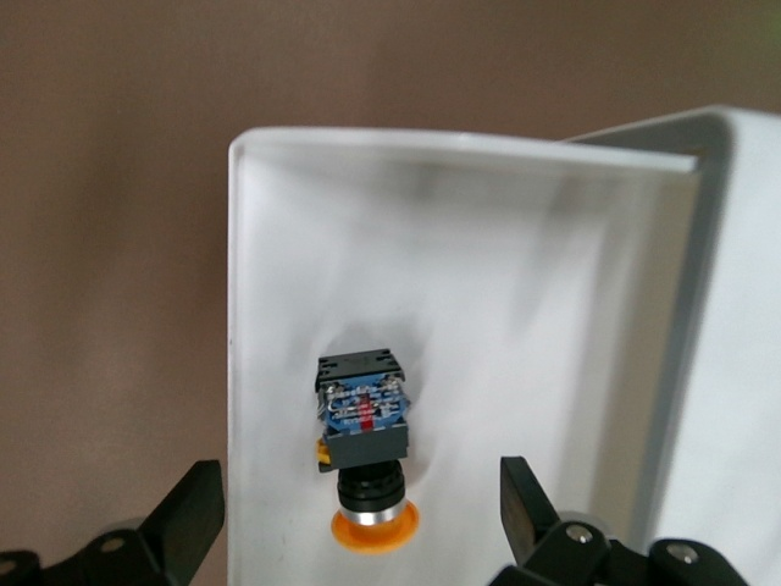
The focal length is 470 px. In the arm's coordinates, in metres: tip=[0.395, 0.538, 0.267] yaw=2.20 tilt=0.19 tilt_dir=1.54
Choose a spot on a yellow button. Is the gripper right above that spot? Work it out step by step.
Yellow button: pixel (364, 429)
Where the gripper would land: (357, 437)
Offset right in the picture ≈ 0.002 m
Offset up in the picture ≈ 0.003 m
Picture right, in the arm's axes = (cos(yaw), sin(yaw)) = (cos(2.20), sin(2.20)) = (-0.589, 0.808)
Picture up, in the arm's axes = (-sin(yaw), cos(yaw)) = (-0.808, -0.589)
Move = offset right × picture right + offset up × picture up = 0.002 × (-0.589, 0.808) + 0.003 × (-0.808, -0.589) = (-0.004, 0.000) m
Goal = tip + move = (0.395, 0.538) + (-0.004, 0.000) = (0.391, 0.538) m
Distance to move = √((-0.004)² + 0.000²) = 0.004 m
Lined up (within 0.02 m)? 0.004 < 0.02, so yes
